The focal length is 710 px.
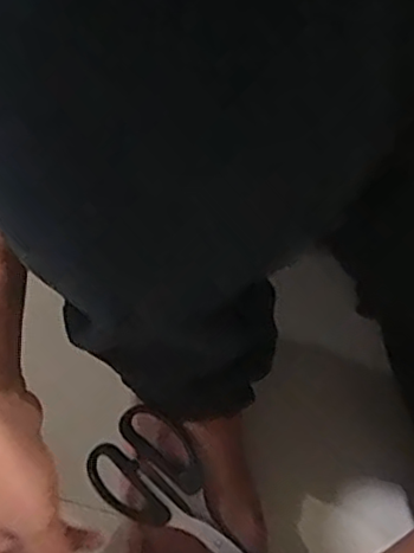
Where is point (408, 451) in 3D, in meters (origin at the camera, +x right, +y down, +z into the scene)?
(0.159, 0.141, 0.582)

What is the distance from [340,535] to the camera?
521mm

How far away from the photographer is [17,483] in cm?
35.5

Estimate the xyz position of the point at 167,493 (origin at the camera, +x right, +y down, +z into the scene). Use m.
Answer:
(-0.027, 0.151, 0.484)

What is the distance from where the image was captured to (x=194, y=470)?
48.2 cm

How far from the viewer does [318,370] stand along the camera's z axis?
0.599 m

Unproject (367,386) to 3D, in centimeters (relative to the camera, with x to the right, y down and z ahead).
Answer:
(12.8, 9.1, 59.7)

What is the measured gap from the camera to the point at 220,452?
48.7cm

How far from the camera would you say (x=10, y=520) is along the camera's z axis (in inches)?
14.12

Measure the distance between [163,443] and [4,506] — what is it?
0.148 metres

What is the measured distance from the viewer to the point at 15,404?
1.256 feet

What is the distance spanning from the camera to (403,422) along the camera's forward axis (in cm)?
59.1

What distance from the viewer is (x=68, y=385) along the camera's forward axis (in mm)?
534
